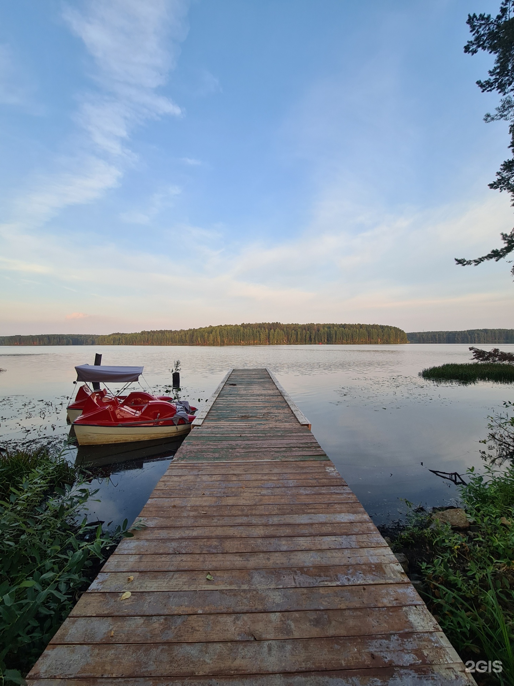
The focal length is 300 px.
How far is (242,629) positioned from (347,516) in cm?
179

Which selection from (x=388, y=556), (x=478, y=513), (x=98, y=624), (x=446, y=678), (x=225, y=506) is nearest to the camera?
(x=446, y=678)

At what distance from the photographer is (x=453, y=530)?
4410 mm

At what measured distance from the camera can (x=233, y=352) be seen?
197ft

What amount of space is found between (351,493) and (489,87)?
13550mm

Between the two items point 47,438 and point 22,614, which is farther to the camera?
point 47,438

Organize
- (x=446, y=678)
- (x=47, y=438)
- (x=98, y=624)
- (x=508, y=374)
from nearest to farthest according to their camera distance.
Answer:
(x=446, y=678), (x=98, y=624), (x=47, y=438), (x=508, y=374)

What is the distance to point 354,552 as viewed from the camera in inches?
111

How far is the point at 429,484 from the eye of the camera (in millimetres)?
6555

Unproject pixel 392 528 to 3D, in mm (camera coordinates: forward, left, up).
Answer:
(4895, -2211, -3013)

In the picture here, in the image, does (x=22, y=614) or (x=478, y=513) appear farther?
(x=478, y=513)

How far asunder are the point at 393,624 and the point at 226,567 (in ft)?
4.32

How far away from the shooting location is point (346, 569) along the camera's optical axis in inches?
103

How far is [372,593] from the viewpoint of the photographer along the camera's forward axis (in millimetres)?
2350

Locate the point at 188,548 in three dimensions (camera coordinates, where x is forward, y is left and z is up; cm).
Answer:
(287, 65, -196)

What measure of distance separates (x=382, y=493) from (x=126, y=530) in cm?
501

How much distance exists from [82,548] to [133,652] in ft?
4.54

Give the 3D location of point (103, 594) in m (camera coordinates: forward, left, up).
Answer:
(2.34, 1.19, -1.95)

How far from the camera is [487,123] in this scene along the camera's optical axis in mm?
10031

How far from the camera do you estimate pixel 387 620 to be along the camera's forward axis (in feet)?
6.90

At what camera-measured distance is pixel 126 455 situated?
27.9ft

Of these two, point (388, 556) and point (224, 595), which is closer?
point (224, 595)

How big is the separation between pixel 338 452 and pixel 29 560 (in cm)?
700
